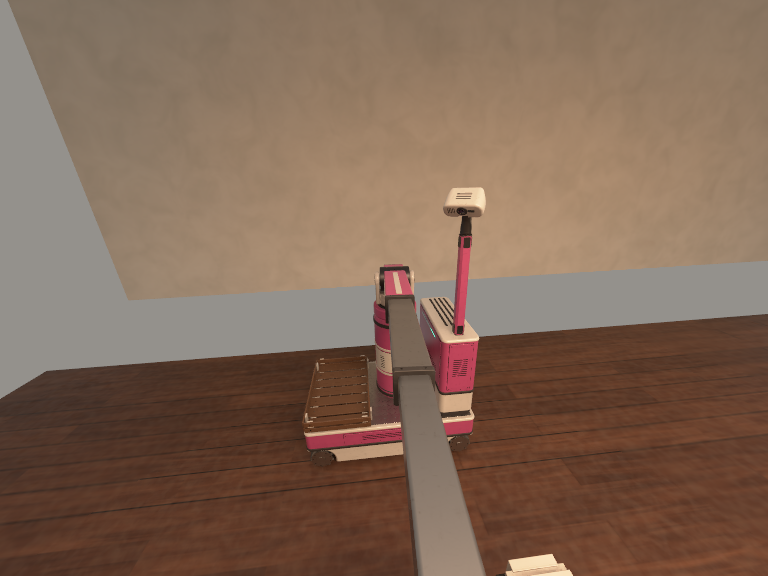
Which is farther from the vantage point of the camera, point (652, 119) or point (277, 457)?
point (652, 119)

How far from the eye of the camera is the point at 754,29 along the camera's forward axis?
126.69 inches

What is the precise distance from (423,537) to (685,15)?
5.554 metres

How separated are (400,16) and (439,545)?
406.1 centimetres

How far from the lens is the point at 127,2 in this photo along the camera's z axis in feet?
8.650

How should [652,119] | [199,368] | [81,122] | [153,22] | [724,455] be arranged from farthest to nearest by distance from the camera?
[652,119], [81,122], [153,22], [199,368], [724,455]

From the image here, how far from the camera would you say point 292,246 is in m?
3.609

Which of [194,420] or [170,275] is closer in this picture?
[194,420]

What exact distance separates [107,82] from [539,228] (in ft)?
17.510

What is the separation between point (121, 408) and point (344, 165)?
3.034 m

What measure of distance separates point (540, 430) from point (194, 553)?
1.751 metres

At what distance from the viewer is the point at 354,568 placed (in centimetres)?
103.4

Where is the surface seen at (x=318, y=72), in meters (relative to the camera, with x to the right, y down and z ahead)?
(-0.715, -2.354, 2.972)

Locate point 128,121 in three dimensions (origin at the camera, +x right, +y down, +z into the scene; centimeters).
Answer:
(-278.7, -181.6, 296.8)

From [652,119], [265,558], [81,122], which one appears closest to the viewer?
[265,558]

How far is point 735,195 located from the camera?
3.944 meters

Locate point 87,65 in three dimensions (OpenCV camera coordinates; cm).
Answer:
(-302.2, -226.7, 277.3)

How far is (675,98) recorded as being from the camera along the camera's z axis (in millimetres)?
3405

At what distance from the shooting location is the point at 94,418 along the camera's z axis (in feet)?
5.782

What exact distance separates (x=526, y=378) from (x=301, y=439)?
1587 mm

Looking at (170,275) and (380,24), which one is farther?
(170,275)

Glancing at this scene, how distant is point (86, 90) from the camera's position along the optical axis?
2.842m

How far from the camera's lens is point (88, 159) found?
10.028 ft
